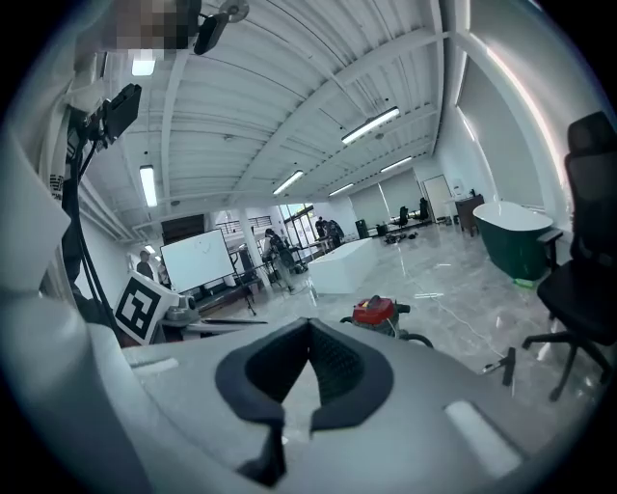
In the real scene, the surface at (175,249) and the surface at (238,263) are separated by 8 feet, point to point.
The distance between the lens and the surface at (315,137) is 9 feet.
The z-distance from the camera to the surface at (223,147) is 7 feet.
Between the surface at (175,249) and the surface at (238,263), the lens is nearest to the surface at (175,249).
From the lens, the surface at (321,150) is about 10 feet away.
